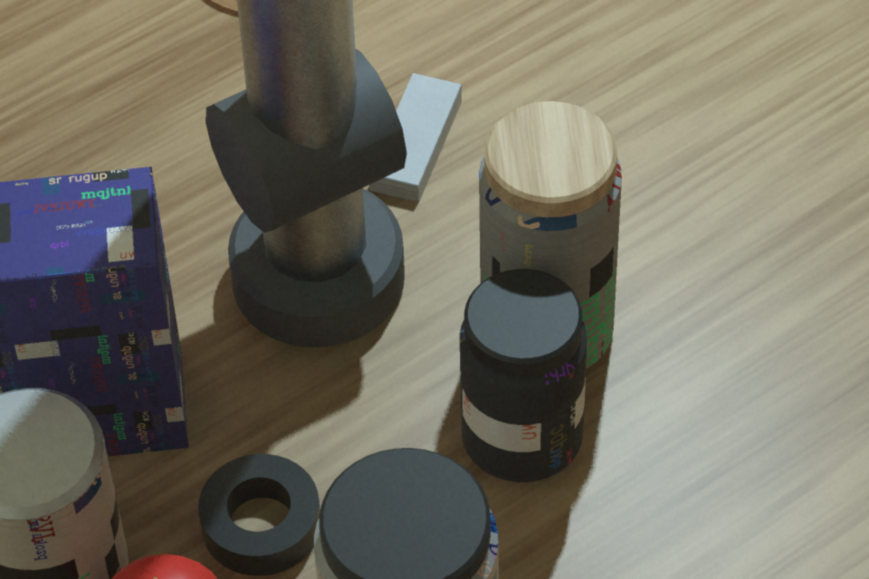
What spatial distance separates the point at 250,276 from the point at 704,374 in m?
0.243

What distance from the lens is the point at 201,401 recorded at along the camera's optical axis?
1.407m

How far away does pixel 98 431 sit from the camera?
1.266m

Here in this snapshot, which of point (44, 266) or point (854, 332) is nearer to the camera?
point (44, 266)

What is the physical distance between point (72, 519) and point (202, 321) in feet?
0.687

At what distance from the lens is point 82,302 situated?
1283 mm

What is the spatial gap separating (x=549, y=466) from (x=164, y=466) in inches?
7.76

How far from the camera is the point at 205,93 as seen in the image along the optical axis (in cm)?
153.6

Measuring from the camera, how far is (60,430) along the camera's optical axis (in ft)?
4.148

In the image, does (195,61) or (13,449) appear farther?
(195,61)

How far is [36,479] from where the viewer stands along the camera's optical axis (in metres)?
1.248

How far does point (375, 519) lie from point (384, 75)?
405mm

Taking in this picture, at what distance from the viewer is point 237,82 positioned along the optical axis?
1.541m

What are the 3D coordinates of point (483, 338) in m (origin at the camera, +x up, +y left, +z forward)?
(-0.024, -0.024, 1.295)

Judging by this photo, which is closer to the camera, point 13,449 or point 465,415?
point 13,449

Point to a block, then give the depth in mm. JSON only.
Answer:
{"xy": [423, 134], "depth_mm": 1494}

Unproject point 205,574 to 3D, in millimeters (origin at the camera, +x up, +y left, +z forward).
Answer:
(-136, 108, 1283)

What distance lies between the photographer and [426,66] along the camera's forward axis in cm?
154.5
